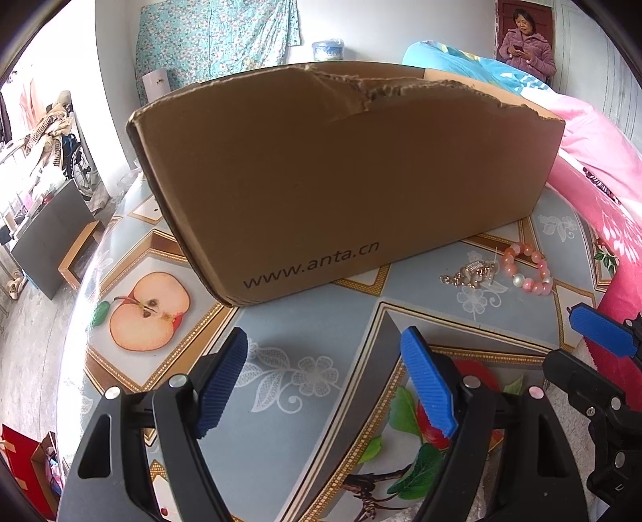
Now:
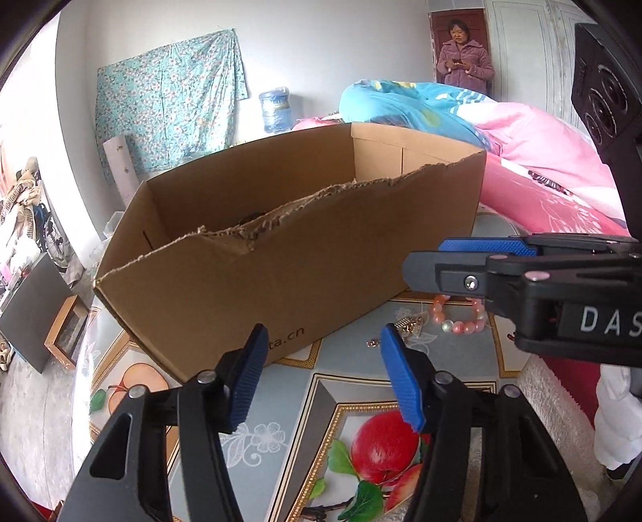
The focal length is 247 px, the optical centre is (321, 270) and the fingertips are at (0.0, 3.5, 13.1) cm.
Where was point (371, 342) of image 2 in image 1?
[445, 278]
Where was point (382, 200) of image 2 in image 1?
[490, 120]
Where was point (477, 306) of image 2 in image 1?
[543, 270]
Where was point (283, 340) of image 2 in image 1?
[353, 253]
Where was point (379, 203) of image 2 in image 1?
[487, 121]
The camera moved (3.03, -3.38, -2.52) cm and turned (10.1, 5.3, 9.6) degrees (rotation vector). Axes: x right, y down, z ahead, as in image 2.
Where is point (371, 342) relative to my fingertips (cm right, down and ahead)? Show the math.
In image 1: (445, 278)
Lens distortion: too large to triangulate
Depth ≈ 17.3 cm
Right of the camera ≈ 3.6 cm
Down from the camera ≈ 5.3 cm
From the fingertips = (right, down, depth) - fingertips = (3.6, 5.3, 17.3) - (0.0, 3.5, 13.1) = (3.6, 1.8, 4.2) cm
Would the fingertips close on that exact spot? no
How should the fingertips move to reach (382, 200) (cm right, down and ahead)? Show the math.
In image 1: (490, 120)
Lens distortion: too large to triangulate
Depth ≈ 13.1 cm
Right of the camera ≈ 3.4 cm
Down from the camera ≈ -3.9 cm
From the fingertips = (right, down, depth) - fingertips = (3.4, -3.9, 13.1) - (0.0, 3.5, 13.1) = (3.4, -7.4, 0.0) cm
Would the fingertips close on that exact spot? no
